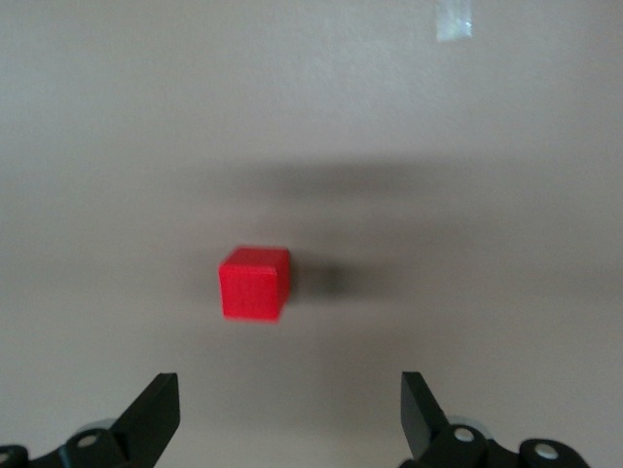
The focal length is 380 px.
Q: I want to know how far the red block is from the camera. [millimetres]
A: I'd estimate 298 millimetres.
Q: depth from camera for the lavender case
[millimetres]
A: No lavender case in view, so I can't say.
